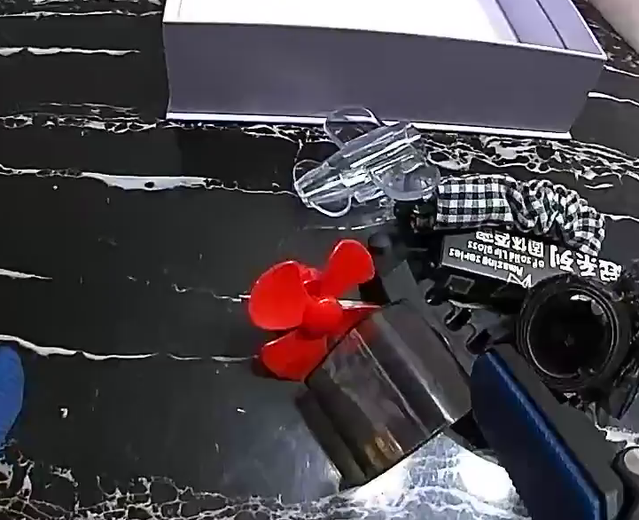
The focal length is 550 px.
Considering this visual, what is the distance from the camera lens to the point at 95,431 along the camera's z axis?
179 mm

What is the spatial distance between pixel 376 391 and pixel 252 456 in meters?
0.053

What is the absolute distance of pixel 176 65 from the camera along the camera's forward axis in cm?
23.2

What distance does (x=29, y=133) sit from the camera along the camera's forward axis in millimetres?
244

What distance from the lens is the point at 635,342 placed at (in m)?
0.190

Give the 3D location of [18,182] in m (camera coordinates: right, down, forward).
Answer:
(-0.142, -0.034, 0.228)

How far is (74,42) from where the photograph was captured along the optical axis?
0.933 feet

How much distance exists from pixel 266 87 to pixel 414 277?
11.2cm

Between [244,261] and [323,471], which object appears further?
[244,261]

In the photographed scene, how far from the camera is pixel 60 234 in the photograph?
21.8 cm

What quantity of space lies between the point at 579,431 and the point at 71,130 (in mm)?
255

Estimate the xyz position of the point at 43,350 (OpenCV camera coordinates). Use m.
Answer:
(-0.105, 0.038, 0.191)

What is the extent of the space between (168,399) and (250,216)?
0.288 ft

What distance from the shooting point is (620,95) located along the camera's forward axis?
323 mm

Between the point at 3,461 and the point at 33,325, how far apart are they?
0.058 m

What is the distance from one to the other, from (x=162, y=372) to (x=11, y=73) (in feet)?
0.669

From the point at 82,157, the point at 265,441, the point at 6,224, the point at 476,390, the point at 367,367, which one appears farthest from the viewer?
the point at 82,157

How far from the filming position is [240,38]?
0.222 meters

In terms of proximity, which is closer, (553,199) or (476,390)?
(476,390)

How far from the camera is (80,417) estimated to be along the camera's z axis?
18.1cm

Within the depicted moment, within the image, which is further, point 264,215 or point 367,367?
point 264,215

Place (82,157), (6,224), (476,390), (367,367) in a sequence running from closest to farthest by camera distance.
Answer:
(476,390)
(367,367)
(6,224)
(82,157)

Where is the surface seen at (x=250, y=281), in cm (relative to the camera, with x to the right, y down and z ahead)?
(-2.8, 0.9, 22.0)
